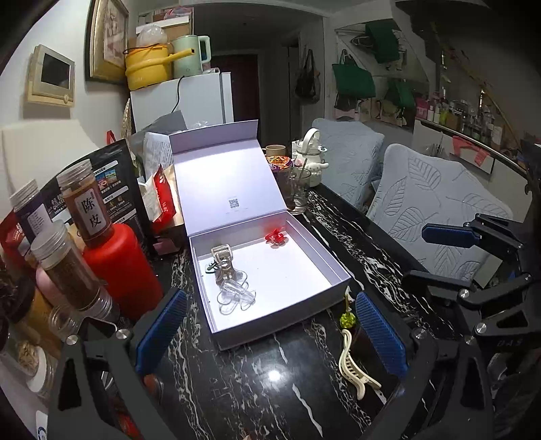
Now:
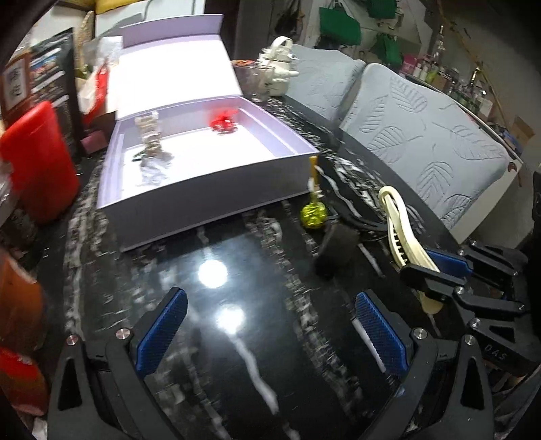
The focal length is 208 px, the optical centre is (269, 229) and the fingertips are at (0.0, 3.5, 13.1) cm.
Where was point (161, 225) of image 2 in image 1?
[249, 336]
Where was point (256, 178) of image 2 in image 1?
[310, 303]
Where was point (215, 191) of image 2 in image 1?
[285, 315]
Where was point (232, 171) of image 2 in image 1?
[296, 304]
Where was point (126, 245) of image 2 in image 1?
[223, 346]
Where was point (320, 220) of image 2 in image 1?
[351, 325]
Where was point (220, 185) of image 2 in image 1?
[288, 312]
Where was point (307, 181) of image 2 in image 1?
[344, 292]
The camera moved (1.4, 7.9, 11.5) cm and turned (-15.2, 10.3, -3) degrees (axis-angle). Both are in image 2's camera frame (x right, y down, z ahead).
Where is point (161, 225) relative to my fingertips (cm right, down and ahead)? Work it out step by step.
In image 1: (249, 336)
Lens distortion: too large to triangulate
Depth ~ 17.3 cm
Right of the camera ~ -9.9 cm
Down from the camera ~ -0.3 cm
From the fingertips = (right, down, depth) - fingertips = (-9.9, -0.3, 17.3) - (0.0, 3.5, 13.1) = (-9.9, -3.8, 4.2) cm
Between the fingers? no
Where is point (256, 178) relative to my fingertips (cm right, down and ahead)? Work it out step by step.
In image 1: (310, 303)
Lens distortion: too large to triangulate
Depth ~ 19.3 cm
Right of the camera = (x - centre x) * depth / focal length = (256 - 269) * 19.3 / 208 = -1.2 cm
Down from the camera = (y - centre y) * depth / focal length = (178 - 229) * 19.3 / 208 = -4.7 cm
From the fingertips = (right, down, depth) - fingertips = (-1.2, -4.7, 19.3) - (0.0, 3.5, 13.1) = (-1.2, -8.2, 6.2) cm
Between the fingers? no
